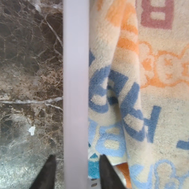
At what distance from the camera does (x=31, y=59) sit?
0.141m

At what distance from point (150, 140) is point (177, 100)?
50 mm

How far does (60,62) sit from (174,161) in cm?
17.4

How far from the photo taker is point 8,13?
12.6cm

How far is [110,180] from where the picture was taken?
7.1cm

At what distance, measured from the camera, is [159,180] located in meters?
0.149

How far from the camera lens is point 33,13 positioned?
13.9cm

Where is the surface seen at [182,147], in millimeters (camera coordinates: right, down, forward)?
(97, 56, 153)

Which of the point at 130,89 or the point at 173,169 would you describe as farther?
the point at 173,169

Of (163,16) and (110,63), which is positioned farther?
(163,16)

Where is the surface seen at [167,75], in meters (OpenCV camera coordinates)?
(0.076, -0.019, 0.143)

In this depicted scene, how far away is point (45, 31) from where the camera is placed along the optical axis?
0.147 meters

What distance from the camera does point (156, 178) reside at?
14.9 cm

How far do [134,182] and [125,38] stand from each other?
0.431 feet

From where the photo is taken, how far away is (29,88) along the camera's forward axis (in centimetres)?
14.2

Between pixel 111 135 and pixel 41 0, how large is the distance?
0.170 meters
